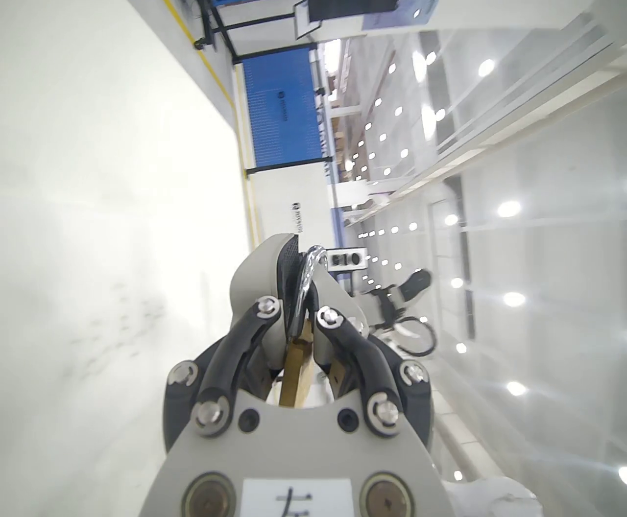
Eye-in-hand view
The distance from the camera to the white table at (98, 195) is 20 cm.
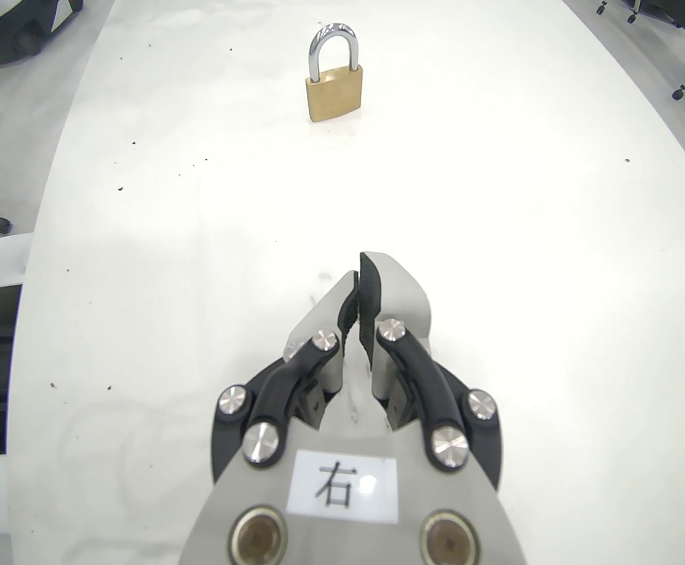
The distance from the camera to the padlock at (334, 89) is 19 cm.
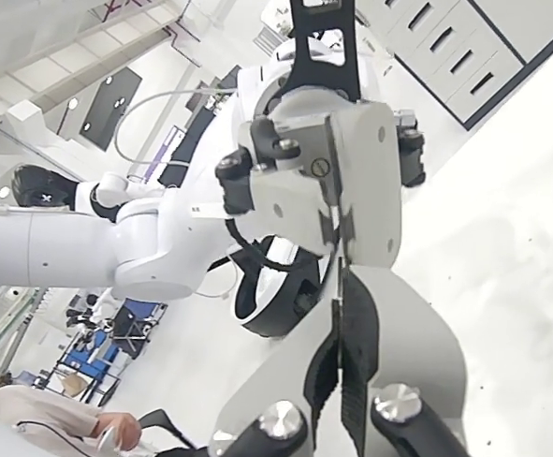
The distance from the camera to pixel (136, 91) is 585 cm.
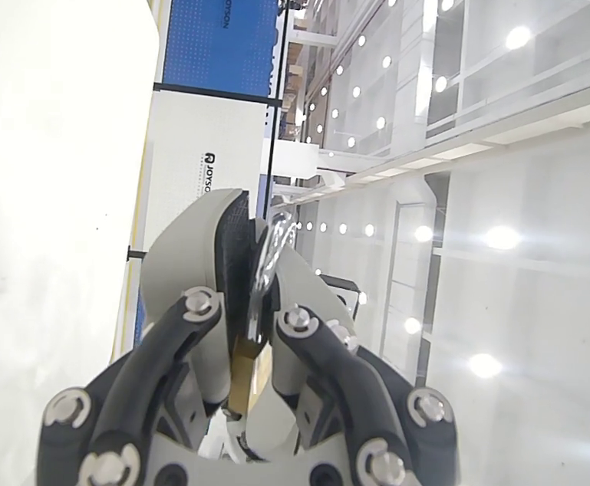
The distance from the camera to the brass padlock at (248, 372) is 12 cm.
